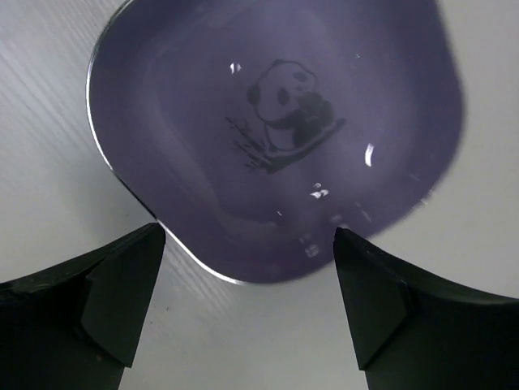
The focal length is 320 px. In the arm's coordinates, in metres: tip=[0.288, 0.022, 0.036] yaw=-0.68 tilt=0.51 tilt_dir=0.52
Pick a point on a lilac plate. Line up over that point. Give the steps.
Lilac plate: at (265, 123)
Going straight down, the gripper lands at: (237, 205)
Offset right in the image ~ 0.015 m
Offset up in the image ~ 0.045 m
Image right, in the arm's axes = (cos(yaw), sin(yaw)) = (cos(-0.68), sin(-0.68)) = (0.778, -0.629)
Image up, in the arm's axes = (-sin(yaw), cos(yaw)) = (0.629, 0.778)
Move = offset right * image right + offset up * image up = 0.015 * (0.778, -0.629) + 0.045 * (0.629, 0.778) = (0.040, 0.026) m
Goal = tip + move = (0.288, 0.022) + (0.040, 0.026) = (0.328, 0.048) m
Length of the move = sqrt(0.040**2 + 0.026**2) = 0.048 m
Lined up already (within 0.02 m)? 0.048 >= 0.02, so no
